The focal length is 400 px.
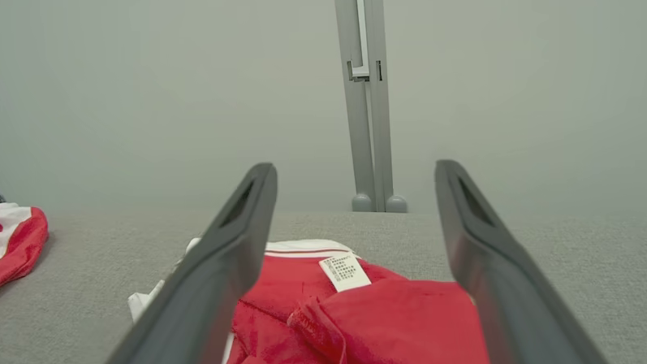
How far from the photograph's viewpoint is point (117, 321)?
357 millimetres

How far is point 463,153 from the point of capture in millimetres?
695

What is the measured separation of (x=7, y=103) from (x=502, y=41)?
108.6cm

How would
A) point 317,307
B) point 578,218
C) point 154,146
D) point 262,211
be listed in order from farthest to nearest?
point 154,146
point 578,218
point 317,307
point 262,211

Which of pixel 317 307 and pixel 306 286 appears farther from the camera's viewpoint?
pixel 306 286

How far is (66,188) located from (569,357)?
3.812 ft

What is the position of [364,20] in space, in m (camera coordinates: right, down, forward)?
(0.069, -0.272, 0.653)

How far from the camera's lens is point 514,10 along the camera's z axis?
578mm

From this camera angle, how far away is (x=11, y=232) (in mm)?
488

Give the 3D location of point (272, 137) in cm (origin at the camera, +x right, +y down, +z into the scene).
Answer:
(-10.0, -8.8, 79.9)

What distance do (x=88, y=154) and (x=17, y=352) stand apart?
70.4cm

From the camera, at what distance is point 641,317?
0.287 meters

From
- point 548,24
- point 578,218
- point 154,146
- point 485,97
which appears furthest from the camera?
point 154,146

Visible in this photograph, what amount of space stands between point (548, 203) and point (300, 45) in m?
0.520

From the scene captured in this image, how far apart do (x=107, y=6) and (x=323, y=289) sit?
773 millimetres

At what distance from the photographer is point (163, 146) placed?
0.879 m

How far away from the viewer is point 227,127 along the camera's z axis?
81.6 centimetres

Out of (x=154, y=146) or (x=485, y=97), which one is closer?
(x=485, y=97)

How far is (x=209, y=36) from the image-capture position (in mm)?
742

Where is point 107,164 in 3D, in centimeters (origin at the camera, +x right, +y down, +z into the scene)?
(-49.7, -4.1, 94.3)

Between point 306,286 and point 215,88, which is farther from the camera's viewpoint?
point 215,88

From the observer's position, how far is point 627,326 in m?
0.282

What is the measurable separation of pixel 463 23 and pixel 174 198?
710 mm
